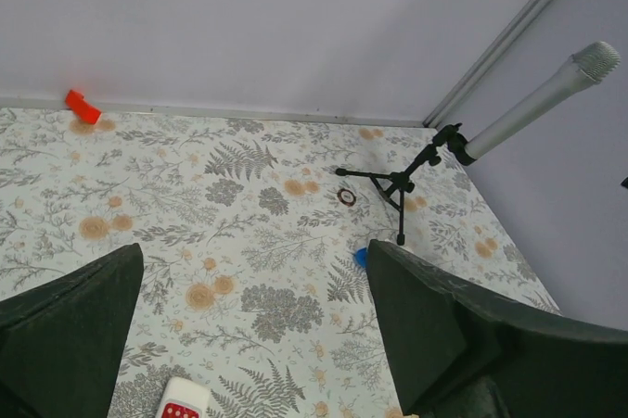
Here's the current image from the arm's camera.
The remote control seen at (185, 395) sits 39.5 centimetres from the gripper's fingertips.
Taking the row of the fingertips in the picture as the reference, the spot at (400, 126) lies above it.
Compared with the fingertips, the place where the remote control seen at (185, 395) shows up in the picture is lower.
